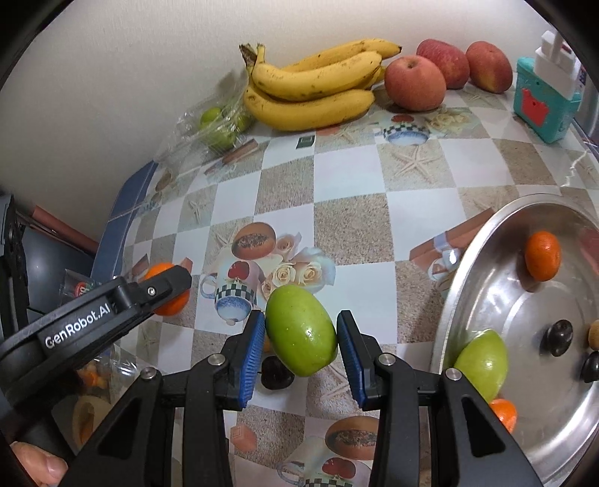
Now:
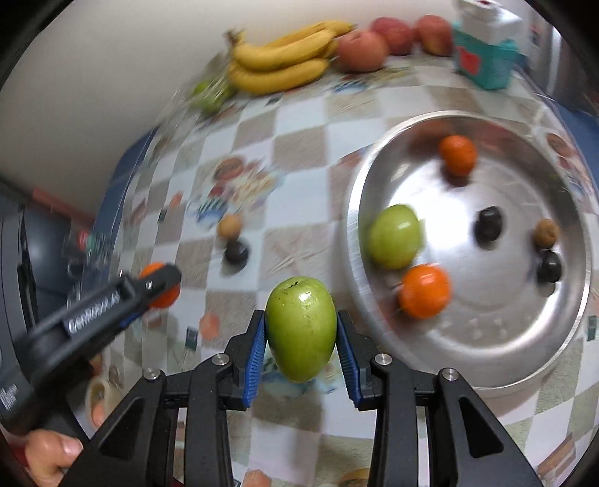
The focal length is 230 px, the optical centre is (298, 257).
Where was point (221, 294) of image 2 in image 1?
[257, 410]
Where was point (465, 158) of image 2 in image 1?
[552, 264]
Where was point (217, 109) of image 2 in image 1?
[231, 146]
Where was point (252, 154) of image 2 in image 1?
[284, 225]
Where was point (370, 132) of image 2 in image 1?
[441, 210]
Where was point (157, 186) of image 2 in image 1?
[160, 241]
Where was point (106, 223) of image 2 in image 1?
[106, 268]
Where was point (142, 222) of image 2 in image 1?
hidden
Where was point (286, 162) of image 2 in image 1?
[335, 246]
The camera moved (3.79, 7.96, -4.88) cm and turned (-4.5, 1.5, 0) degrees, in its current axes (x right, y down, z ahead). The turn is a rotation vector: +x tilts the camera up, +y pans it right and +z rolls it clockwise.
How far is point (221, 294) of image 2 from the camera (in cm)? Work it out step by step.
Same point in image 1: (257, 410)
Lens distortion: too large to triangulate
Estimated depth ~ 22.0 cm
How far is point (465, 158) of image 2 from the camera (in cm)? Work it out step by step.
Same point in image 1: (552, 264)
Lens distortion: too large to triangulate
Estimated depth ~ 13.7 cm
